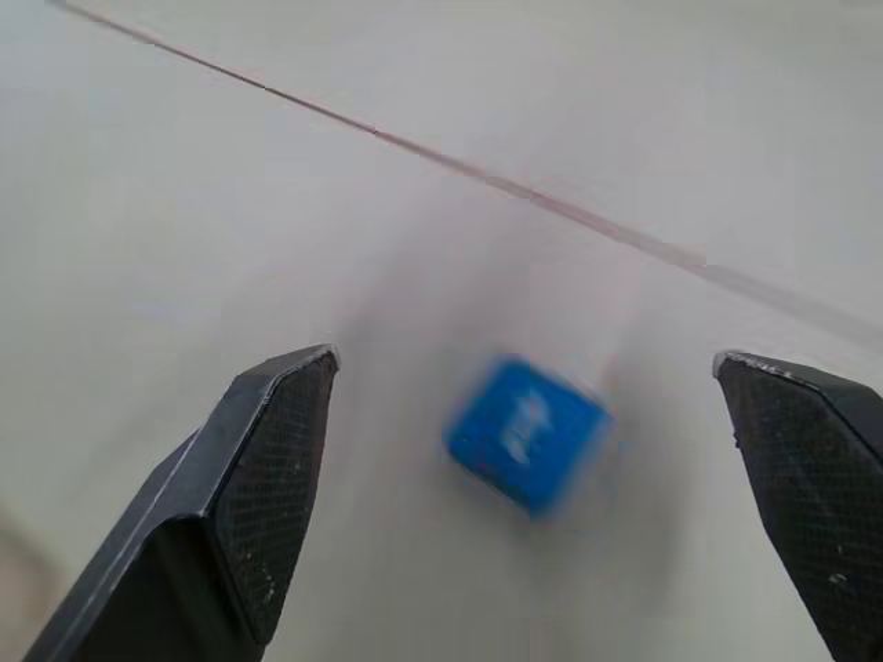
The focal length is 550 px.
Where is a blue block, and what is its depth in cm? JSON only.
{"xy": [522, 435], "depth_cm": 12.2}
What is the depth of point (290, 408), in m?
0.079
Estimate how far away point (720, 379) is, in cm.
10.2
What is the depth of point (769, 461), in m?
0.084
